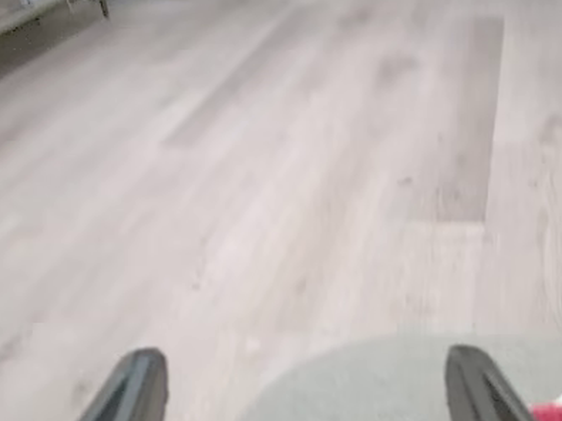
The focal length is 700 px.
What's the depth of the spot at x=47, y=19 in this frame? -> 9.9 feet
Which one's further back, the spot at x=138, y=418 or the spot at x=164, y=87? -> the spot at x=164, y=87
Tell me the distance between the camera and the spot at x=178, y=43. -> 7.9 feet
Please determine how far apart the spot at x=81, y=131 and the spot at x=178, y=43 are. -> 2.4 feet
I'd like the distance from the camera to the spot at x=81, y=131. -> 6.0 feet
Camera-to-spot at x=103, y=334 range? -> 3.4 feet
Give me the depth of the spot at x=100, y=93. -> 6.8 feet
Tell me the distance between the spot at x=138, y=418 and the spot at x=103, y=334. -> 3.2 feet
